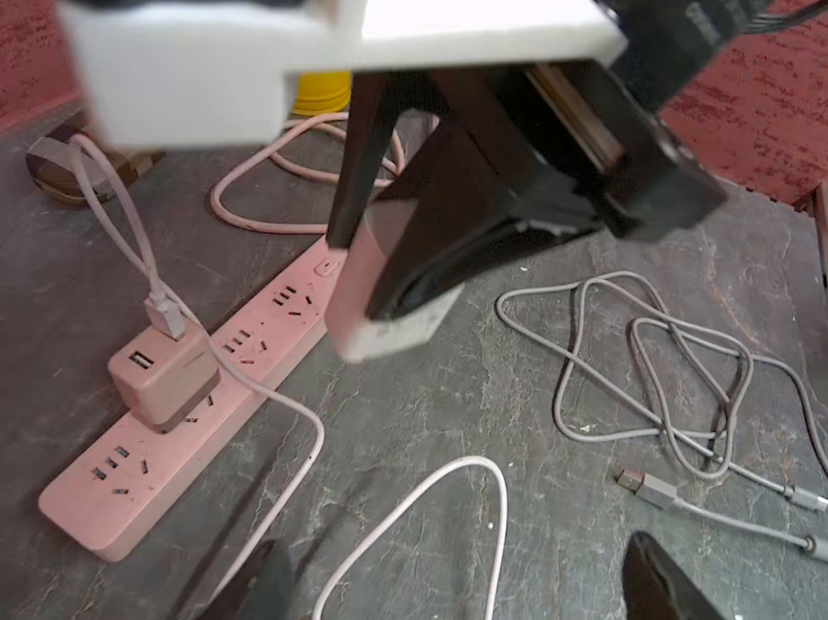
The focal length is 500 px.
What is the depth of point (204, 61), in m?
0.06
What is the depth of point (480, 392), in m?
0.35
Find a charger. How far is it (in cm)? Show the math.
Pixel: (163, 372)
Edges: (137, 336), (196, 404)
Size in the image = √((196 - 137)² + (404 - 336)²) = 90 px
Physical size ≈ 4.5 cm
Distance = focal length × physical size / size in the image = 500 × 4.5 / 90 = 25.0 cm
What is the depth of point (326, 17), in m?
0.07
